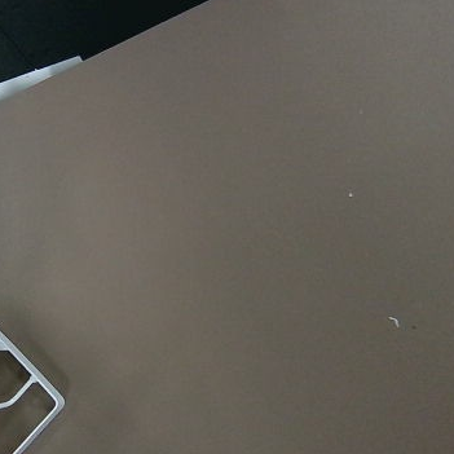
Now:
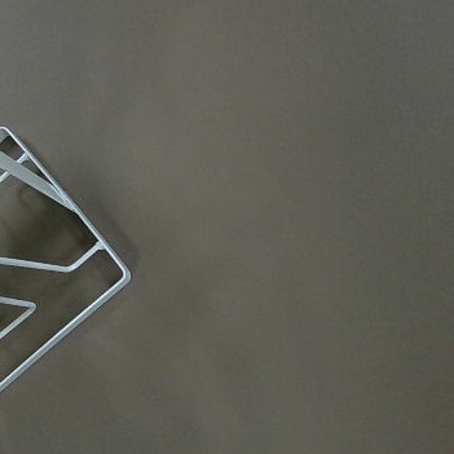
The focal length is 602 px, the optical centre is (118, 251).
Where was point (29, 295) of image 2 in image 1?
out of view
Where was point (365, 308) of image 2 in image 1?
[263, 408]
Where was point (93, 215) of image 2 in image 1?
[27, 350]
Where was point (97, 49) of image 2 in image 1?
[15, 204]
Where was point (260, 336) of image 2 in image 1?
[179, 443]
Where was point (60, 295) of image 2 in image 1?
[6, 423]
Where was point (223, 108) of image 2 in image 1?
[124, 244]
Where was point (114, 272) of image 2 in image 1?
[49, 399]
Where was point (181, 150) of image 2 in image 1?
[94, 285]
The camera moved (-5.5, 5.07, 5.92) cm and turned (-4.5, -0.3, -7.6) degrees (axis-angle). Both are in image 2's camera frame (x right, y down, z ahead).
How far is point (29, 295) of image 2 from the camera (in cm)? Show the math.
In image 1: out of view, so can't triangulate
Depth: about 38.6 cm
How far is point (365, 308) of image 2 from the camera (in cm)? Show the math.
In image 1: (263, 408)
Lens distortion: small
Corrected for the turn = (263, 408) rotated by (4.5, 0.3, 7.6) degrees = (245, 376)
Parallax in x = 245 - 365 = -120 px
Pixels from centre = 245 - 118 = 127 px
Depth = (focal length * move right - pixels from centre * move ahead) / parallax = (602 * (-5.5) - 127 * 5.92) / (-120) = (-3311 - 751.84) / (-120) = -4062.84 / (-120) = 33.9 cm
